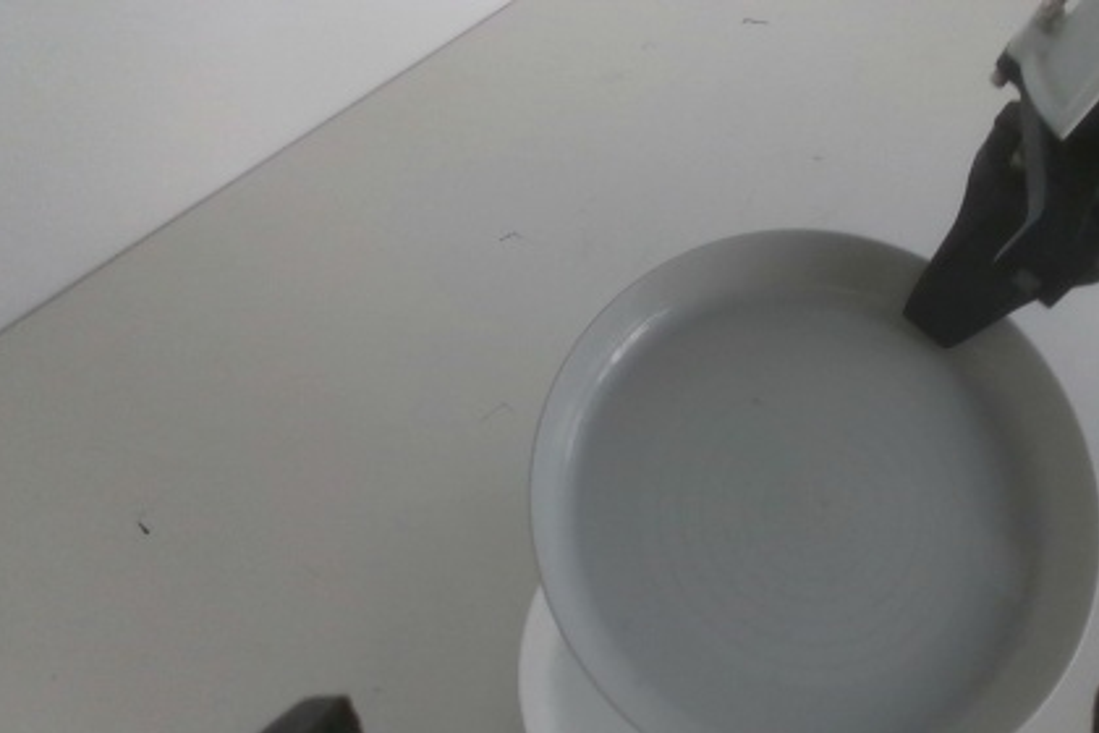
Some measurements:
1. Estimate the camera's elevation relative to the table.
It's 45.8cm up.
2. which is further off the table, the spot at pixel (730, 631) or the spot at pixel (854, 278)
It's the spot at pixel (854, 278).
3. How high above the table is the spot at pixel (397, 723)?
It's 0.0cm up.
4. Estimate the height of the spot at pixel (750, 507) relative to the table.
Its height is 13.7cm.
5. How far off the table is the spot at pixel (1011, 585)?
It's 12.5cm up.
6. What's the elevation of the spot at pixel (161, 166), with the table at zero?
Its height is 5.0cm.
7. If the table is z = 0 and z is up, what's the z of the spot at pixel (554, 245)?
It's 0.0cm up.
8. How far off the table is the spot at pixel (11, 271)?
It's 4.1cm up.
